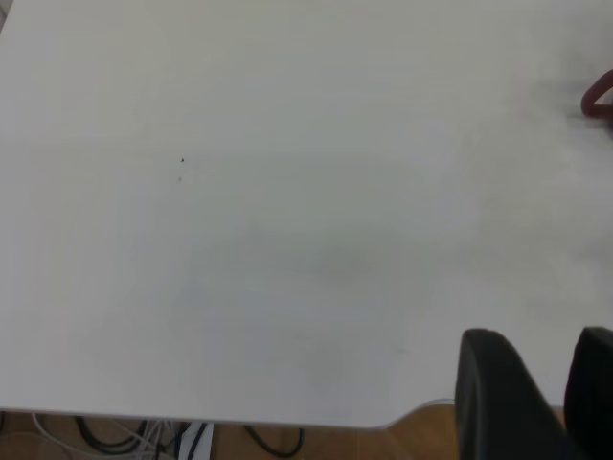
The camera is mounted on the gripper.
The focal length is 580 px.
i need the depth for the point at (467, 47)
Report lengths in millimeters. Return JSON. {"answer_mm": 610}
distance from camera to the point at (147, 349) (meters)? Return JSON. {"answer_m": 0.480}
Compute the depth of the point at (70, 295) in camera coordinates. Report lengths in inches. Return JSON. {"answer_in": 19.8}
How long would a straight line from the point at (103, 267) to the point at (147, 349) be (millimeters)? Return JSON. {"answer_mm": 87}
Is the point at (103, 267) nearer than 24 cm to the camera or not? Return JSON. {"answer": false}
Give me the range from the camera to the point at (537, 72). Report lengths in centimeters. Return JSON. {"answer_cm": 59.3}
